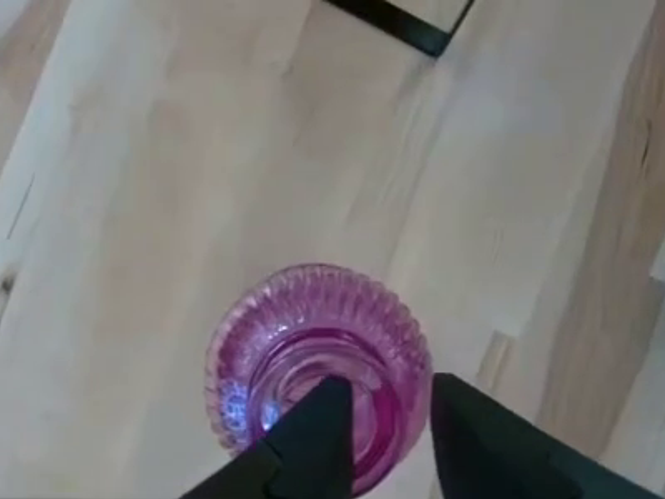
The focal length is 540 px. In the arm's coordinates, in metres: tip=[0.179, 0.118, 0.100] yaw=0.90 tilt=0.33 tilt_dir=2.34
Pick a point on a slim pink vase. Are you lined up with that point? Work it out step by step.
Slim pink vase: pixel (318, 323)
Going straight down, the gripper lands at: (398, 397)
Offset right in the picture ≈ -0.016 m
Offset up in the picture ≈ 0.014 m
Picture right, in the arm's axes = (cos(yaw), sin(yaw)) = (cos(0.90), sin(0.90)) = (0.622, 0.783)
Picture up, in the arm's axes = (-sin(yaw), cos(yaw)) = (-0.783, 0.622)
Move = offset right × picture right + offset up × picture up = -0.016 × (0.622, 0.783) + 0.014 × (-0.783, 0.622) = (-0.021, -0.004) m
New position = tip + move = (0.179, 0.118) + (-0.021, -0.004) = (0.158, 0.114) m
Distance to move = √((-0.021)² + (-0.004)²) = 0.021 m
Lined up (within 0.02 m)? 0.021 ≥ 0.02, so no
